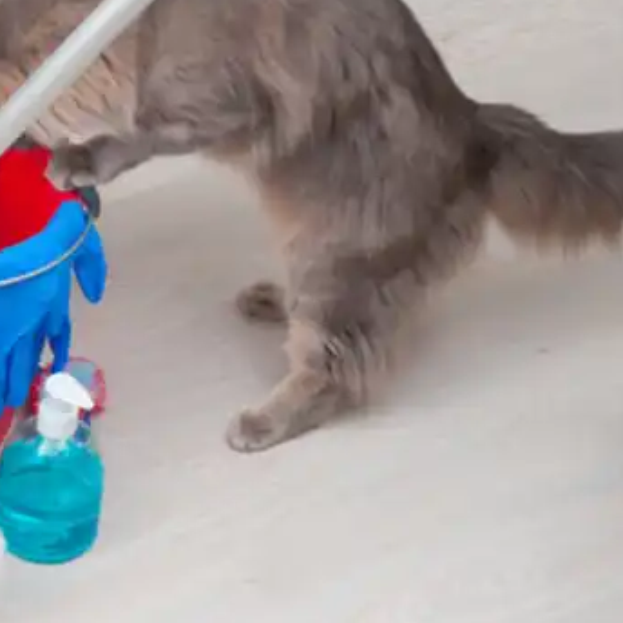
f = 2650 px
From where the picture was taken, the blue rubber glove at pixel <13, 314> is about 1.80 m away.
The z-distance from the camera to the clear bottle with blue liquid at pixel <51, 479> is 1.90 m.
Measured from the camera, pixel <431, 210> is 1.94 m away.
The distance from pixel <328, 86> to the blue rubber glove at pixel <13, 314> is 0.29 m.
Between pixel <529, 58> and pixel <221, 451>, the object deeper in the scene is pixel <529, 58>.
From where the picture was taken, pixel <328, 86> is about 1.87 m away.
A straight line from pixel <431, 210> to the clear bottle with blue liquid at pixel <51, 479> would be 0.34 m long.
